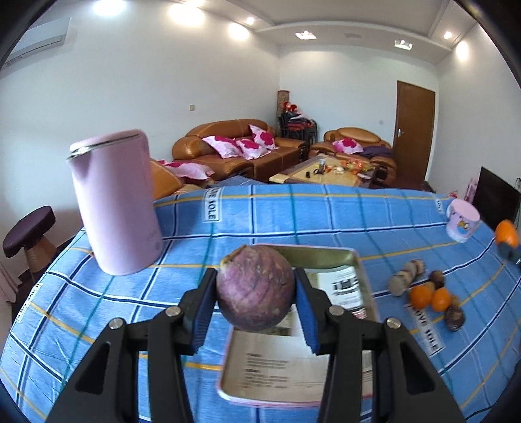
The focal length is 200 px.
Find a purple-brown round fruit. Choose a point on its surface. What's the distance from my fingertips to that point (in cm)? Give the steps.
Where the fingertips would meet: pixel (254, 274), depth: about 13.1 cm
Purple-brown round fruit: pixel (256, 281), depth: about 9.1 cm
Ahead = object depth - fingertip depth = 9.1 - 13.1 = -4.0 cm
Right of the fingertips: about 0.1 cm
Down from the fingertips: about -0.7 cm
Total distance = sqrt(ahead^2 + right^2 + down^2) = sqrt((-4.0)^2 + 0.1^2 + (-0.7)^2) = 4.1 cm
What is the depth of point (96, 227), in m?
0.225
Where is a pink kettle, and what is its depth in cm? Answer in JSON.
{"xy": [111, 166], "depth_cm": 20.4}
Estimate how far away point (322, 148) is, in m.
3.073
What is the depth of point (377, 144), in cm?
297.9
